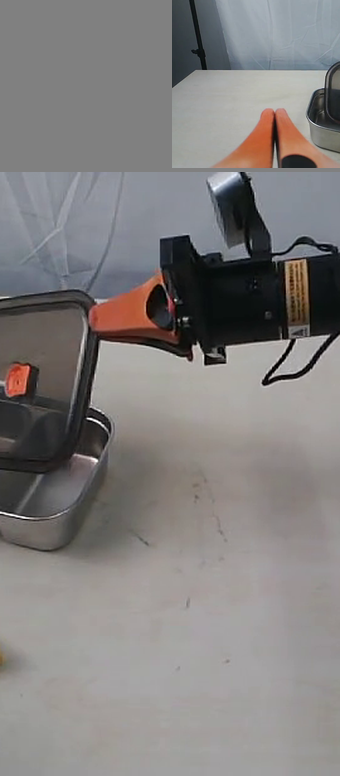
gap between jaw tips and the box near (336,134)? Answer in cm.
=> 24.6cm
